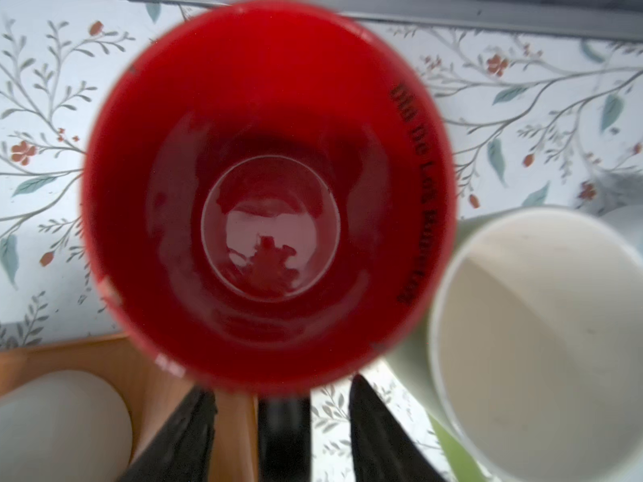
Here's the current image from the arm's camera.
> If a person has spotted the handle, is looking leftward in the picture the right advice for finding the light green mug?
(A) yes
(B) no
B
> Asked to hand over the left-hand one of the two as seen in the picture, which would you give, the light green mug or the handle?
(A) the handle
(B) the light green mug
A
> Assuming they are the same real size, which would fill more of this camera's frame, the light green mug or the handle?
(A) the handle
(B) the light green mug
A
